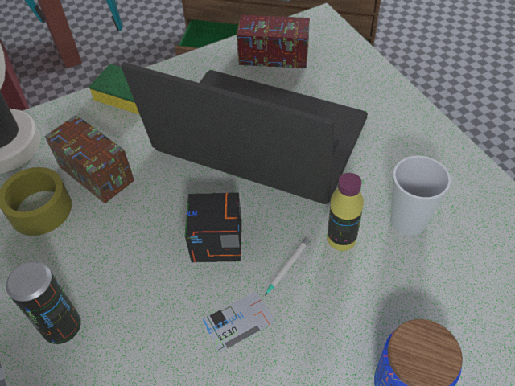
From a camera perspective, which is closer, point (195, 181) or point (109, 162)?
point (109, 162)

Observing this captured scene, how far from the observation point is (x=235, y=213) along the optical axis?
0.790 meters

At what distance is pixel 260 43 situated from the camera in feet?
3.433

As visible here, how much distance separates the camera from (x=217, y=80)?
1051 millimetres

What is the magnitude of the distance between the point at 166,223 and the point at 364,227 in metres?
0.302

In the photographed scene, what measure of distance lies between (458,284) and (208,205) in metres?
0.367

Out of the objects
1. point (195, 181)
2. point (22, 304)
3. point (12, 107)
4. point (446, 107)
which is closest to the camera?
point (22, 304)

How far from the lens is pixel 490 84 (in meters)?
2.166

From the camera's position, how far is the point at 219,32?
222.6 cm

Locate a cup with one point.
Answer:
(419, 183)

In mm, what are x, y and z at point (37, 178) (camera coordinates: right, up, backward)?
(-347, 23, -893)

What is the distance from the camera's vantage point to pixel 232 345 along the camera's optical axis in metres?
0.748

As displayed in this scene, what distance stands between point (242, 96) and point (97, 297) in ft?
1.138

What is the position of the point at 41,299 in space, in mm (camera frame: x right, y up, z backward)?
(-253, -125, -665)

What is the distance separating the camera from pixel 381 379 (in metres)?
0.665

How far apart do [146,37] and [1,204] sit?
1.719 meters

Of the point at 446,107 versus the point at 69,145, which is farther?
the point at 446,107

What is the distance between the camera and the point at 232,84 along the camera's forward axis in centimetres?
104.2
